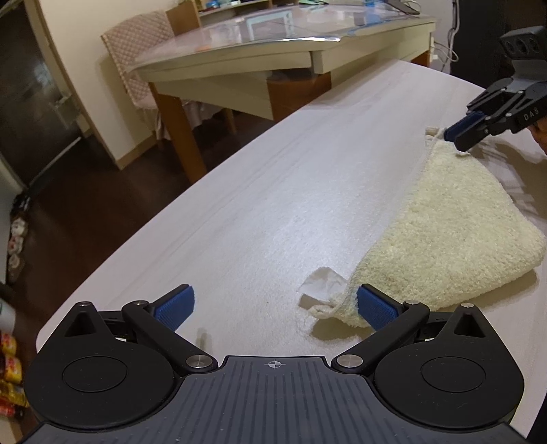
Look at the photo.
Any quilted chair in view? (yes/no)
yes
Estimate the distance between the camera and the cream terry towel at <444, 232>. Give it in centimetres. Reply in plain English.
It's 15.6 cm away.
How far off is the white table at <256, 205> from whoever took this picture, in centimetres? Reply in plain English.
23.0 cm from the camera.
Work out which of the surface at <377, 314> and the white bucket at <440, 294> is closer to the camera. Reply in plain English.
I don't see any white bucket in this image.
